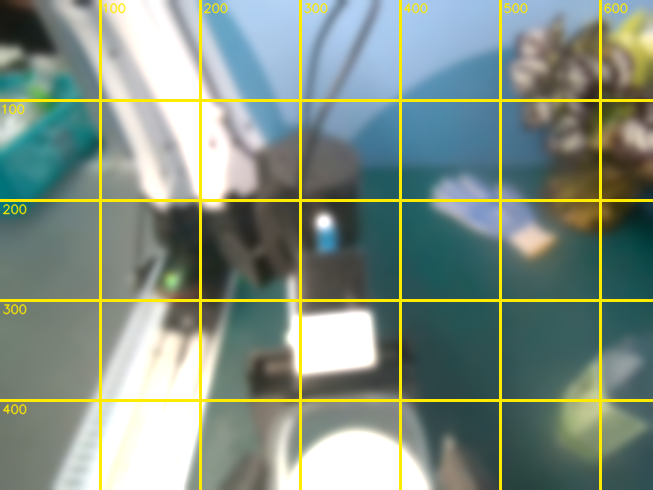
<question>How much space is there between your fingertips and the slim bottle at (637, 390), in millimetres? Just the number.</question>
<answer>296</answer>
